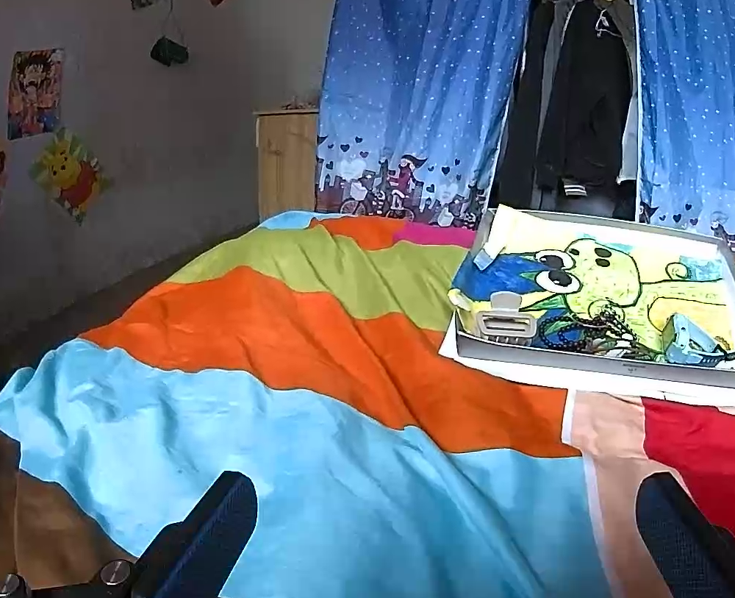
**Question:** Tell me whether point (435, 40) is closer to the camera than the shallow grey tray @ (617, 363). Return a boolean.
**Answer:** False

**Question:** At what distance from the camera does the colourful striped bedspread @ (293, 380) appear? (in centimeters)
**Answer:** Roughly 40 centimeters

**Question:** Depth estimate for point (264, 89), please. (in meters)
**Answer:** Roughly 2.54 meters

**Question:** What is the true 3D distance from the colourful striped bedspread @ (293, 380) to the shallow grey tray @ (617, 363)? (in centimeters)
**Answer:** Roughly 31 centimeters

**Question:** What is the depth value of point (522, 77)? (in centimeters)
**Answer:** Roughly 113 centimeters

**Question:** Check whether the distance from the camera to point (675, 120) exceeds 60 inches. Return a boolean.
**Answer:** False

